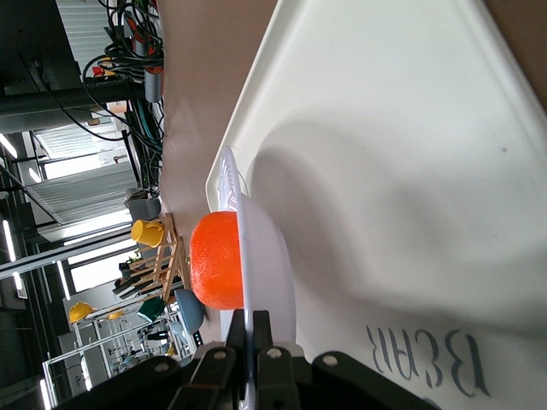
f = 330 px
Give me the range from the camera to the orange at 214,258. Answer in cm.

19.6 cm

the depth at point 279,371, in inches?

4.2 in

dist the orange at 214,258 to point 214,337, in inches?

30.6 in

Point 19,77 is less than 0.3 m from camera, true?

no

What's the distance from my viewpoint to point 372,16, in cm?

13.3 cm

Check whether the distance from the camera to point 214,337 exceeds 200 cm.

no

